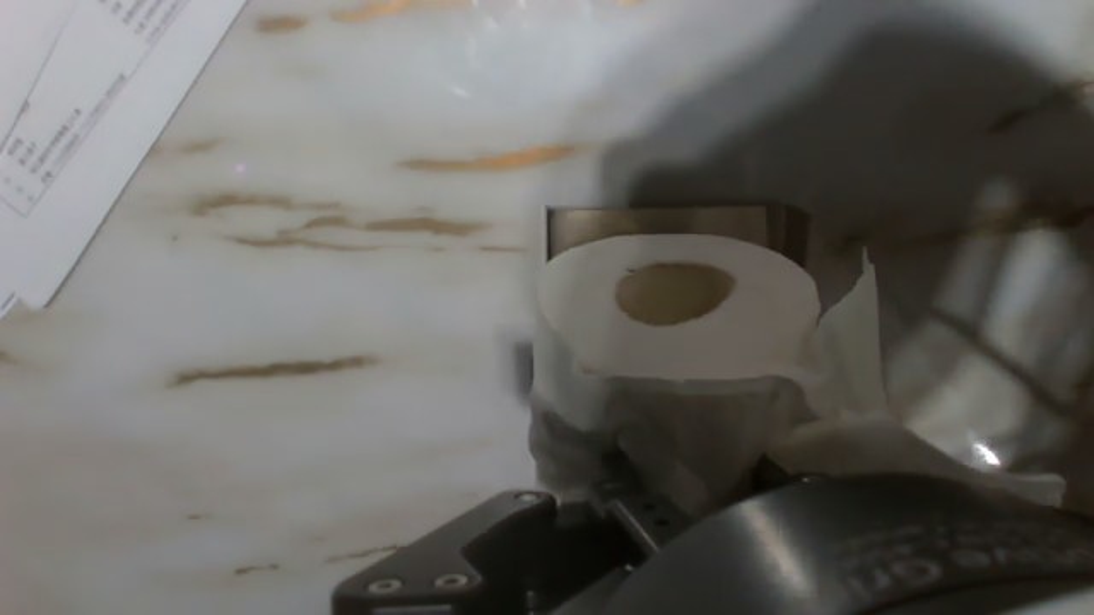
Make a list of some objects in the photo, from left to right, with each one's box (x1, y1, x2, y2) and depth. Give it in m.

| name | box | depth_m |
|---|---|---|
| white printed paper | [0, 0, 246, 316] | 0.294 |
| clear plastic object | [431, 0, 638, 111] | 0.292 |
| brown box | [545, 203, 809, 266] | 0.312 |
| clear plastic object | [887, 186, 1094, 472] | 0.332 |

